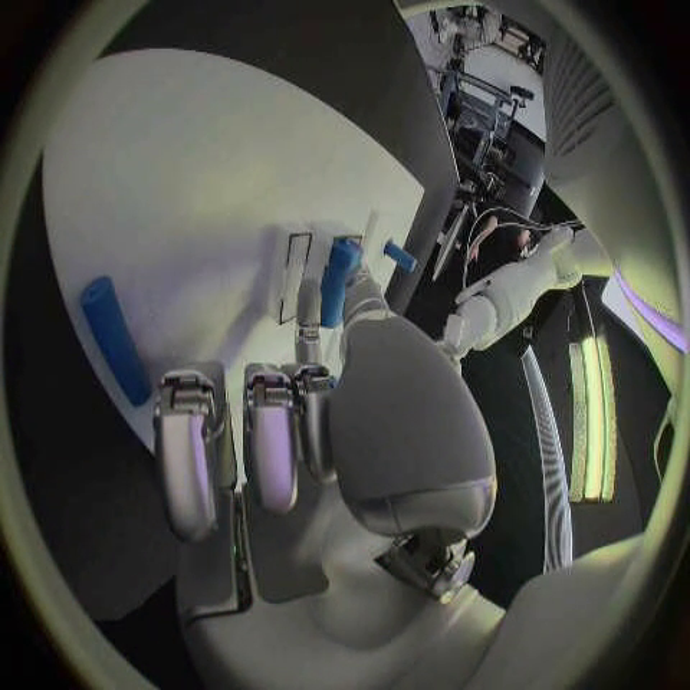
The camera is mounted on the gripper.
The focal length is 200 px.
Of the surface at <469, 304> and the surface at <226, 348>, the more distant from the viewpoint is the surface at <469, 304>.
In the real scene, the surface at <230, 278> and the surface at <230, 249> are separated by 0.6 in, point to point.
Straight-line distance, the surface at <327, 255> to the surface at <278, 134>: 2.9 in.
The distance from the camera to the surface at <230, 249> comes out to 3.5 in.
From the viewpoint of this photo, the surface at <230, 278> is 3.8 in away.
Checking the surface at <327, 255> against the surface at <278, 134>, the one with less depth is the surface at <278, 134>.
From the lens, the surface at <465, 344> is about 13.2 in away.
